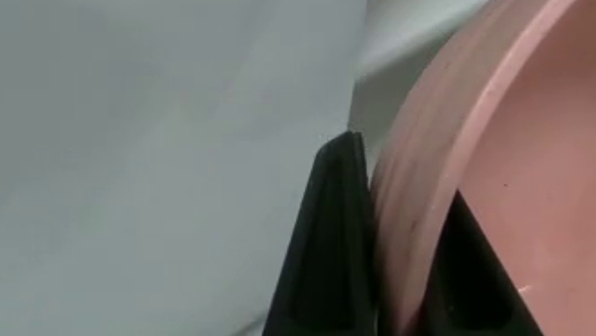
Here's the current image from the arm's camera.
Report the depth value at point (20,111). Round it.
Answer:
0.22 metres
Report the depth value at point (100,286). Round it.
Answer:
0.34 metres
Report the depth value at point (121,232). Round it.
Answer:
0.32 metres
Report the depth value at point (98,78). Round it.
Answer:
0.23 metres
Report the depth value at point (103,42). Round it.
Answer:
0.22 metres
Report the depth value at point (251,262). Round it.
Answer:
0.47 metres
